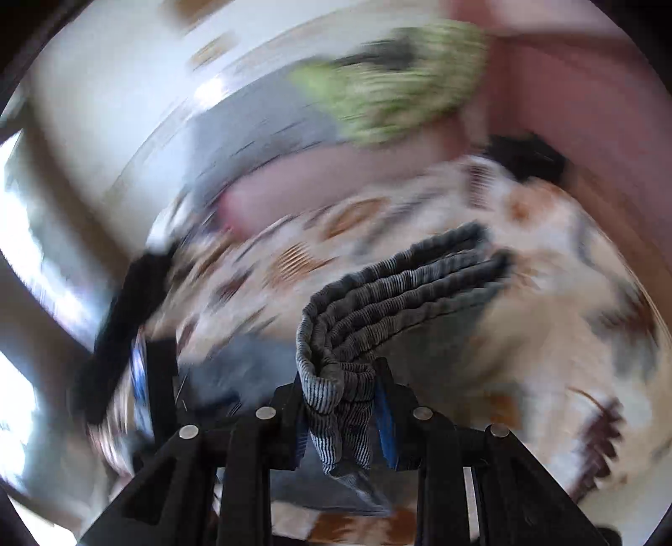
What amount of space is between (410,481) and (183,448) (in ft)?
0.594

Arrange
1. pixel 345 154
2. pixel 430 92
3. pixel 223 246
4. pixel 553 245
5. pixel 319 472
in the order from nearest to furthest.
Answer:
pixel 319 472 < pixel 553 245 < pixel 430 92 < pixel 345 154 < pixel 223 246

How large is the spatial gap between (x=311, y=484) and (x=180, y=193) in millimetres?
858

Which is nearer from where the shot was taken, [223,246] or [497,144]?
[497,144]

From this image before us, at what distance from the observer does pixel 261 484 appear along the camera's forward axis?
0.048m

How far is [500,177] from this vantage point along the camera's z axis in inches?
14.79

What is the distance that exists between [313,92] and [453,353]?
0.615 meters

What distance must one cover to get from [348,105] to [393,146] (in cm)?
15.8

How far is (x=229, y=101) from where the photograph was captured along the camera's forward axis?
0.545 metres

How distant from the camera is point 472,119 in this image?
46.9 cm

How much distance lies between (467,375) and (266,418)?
0.625 feet

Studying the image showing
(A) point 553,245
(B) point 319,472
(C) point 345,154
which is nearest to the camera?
(B) point 319,472

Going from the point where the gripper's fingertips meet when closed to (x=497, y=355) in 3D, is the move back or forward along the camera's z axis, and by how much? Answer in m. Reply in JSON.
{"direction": "forward", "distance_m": 0.071}

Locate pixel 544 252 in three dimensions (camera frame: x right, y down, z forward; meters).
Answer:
(0.251, -0.052, 0.243)

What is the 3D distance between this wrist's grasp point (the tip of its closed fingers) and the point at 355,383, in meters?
0.023

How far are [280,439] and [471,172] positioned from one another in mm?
533

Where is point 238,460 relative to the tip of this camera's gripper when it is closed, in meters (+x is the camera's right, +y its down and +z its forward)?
(-0.028, 0.007, -0.075)

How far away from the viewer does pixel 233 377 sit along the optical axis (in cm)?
29.6

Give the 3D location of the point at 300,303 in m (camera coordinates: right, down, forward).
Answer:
(-0.058, 0.013, 0.367)

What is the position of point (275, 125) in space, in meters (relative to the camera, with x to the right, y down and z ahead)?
(-0.164, -0.425, 0.533)

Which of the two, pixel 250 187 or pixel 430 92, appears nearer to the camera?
pixel 430 92

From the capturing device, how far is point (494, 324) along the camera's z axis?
0.735 feet

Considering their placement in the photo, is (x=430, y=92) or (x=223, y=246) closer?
(x=430, y=92)

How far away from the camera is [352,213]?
49.2cm

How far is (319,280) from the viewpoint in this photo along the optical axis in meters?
0.387

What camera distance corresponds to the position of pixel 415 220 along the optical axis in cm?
38.5

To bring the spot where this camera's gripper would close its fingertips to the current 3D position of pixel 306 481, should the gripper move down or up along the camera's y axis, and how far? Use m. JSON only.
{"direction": "down", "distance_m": 0.130}
